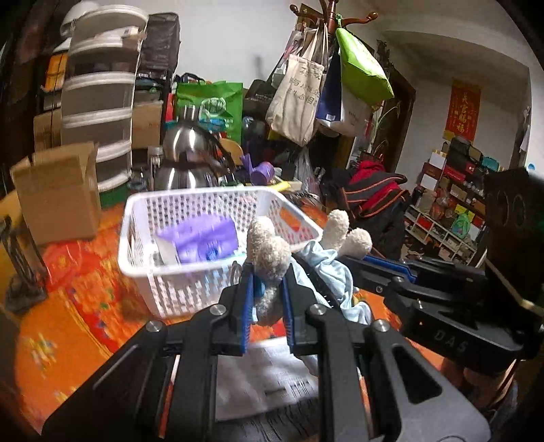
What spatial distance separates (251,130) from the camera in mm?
1171

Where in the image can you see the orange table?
(68,316)

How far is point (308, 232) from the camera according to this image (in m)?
0.358

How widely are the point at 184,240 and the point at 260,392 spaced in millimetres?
232

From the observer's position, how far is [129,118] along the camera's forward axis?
452mm

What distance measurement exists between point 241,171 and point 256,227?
61.9cm

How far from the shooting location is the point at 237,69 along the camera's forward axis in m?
1.185

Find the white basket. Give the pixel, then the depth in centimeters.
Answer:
(204, 272), 23.2 centimeters

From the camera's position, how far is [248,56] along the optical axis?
46.02 inches

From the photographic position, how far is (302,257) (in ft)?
0.463

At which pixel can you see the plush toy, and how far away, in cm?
[272, 252], 10.4 cm

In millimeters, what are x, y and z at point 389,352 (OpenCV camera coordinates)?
(43, 48, 52)

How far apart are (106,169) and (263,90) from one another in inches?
45.61

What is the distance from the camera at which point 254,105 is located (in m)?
1.152

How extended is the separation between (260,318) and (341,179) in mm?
968

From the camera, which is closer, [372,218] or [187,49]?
[372,218]

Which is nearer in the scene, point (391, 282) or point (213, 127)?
point (391, 282)

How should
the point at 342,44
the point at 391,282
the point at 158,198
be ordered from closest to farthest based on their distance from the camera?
the point at 391,282 < the point at 158,198 < the point at 342,44

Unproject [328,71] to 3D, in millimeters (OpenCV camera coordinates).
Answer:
(262, -601, 705)

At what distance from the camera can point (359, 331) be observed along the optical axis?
6.8 centimetres
